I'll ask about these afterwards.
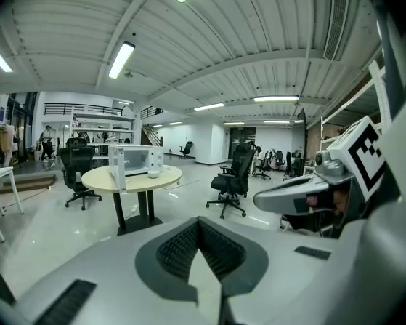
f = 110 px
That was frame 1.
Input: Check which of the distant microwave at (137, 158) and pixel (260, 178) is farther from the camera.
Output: Looks like pixel (260, 178).
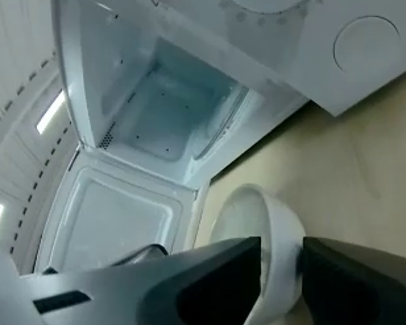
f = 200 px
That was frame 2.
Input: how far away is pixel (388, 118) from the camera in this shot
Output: I'd estimate 0.09 m.
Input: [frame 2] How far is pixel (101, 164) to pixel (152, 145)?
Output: Best guess: 0.10 m.
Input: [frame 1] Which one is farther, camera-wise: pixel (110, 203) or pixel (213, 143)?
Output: Pixel (213, 143) is the more distant one.
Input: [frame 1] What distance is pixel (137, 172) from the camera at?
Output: I'd say 0.88 m.
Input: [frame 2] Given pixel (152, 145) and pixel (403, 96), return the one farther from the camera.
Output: Pixel (152, 145) is further away.
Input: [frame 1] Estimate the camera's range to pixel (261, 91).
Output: It's about 2.89 m away.
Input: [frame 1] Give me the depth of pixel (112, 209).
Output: It's about 1.37 m away.
